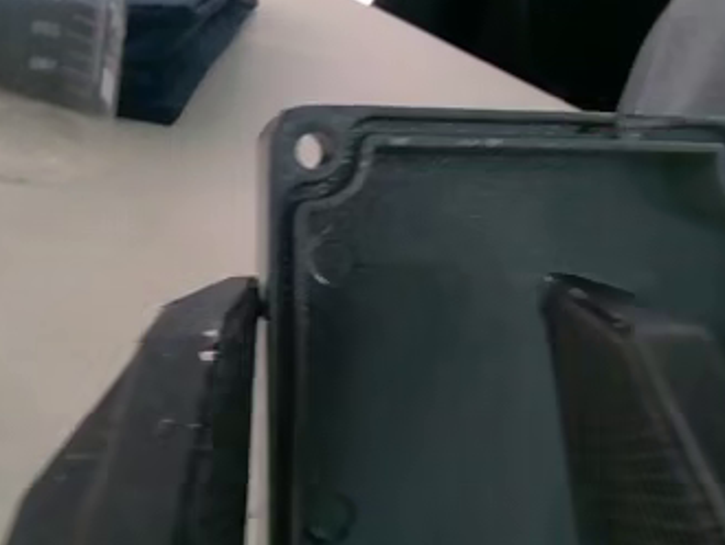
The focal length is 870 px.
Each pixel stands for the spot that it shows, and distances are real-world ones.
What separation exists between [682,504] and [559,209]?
0.055m

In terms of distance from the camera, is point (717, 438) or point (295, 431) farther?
point (295, 431)

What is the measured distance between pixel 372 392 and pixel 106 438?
47mm

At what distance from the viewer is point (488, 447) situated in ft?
0.369

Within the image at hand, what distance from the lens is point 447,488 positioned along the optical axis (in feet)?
0.365

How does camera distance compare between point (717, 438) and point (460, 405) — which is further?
point (460, 405)

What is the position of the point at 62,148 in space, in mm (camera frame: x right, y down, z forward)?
(-145, -60, 408)

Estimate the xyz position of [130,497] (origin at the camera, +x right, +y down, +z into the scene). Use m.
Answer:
(-0.016, 0.016, 0.060)

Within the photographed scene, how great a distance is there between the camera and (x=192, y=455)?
6.3 centimetres

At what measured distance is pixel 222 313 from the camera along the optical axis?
8.6 centimetres

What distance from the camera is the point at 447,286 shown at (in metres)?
0.109

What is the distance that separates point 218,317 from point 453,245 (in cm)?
3.6

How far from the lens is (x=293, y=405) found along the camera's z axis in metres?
0.103

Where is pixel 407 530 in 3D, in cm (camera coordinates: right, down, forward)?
(0.6, 3.2, 11.0)

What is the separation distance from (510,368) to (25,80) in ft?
1.101

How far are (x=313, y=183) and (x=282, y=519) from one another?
1.57 inches

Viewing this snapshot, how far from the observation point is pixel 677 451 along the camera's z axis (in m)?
0.065

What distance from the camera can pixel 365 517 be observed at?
0.357 feet

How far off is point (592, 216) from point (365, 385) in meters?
0.037

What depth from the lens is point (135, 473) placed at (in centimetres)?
6.2
